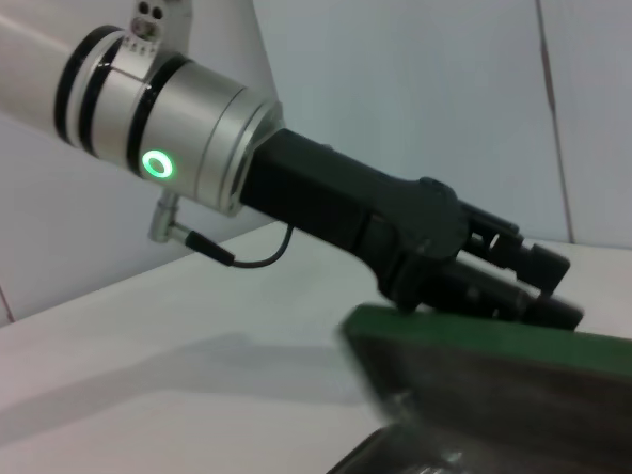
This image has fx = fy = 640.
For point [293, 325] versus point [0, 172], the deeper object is point [0, 172].
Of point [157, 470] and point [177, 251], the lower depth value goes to point [157, 470].
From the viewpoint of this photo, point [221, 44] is 75.5 cm away.
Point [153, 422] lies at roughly 39.6 cm from the camera.
